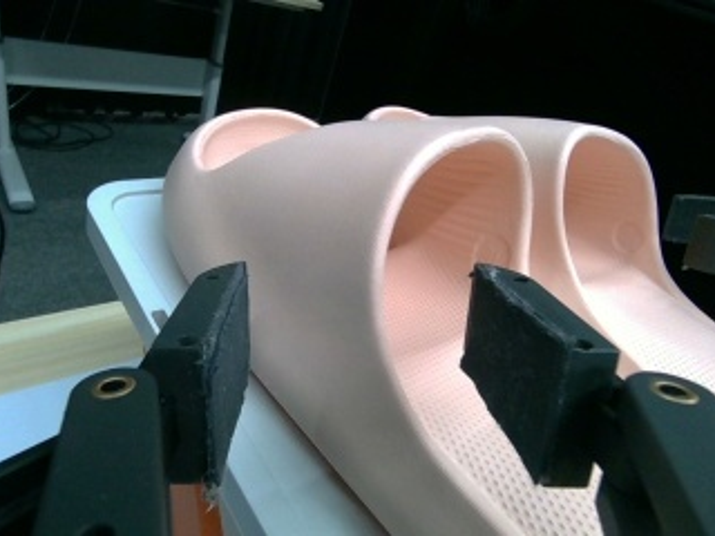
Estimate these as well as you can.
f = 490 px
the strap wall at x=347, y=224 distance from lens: 4.8 in
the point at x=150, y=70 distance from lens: 69.7 in
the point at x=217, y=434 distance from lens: 2.8 in
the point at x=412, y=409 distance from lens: 4.4 in
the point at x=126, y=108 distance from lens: 81.6 in
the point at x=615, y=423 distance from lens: 2.8 in
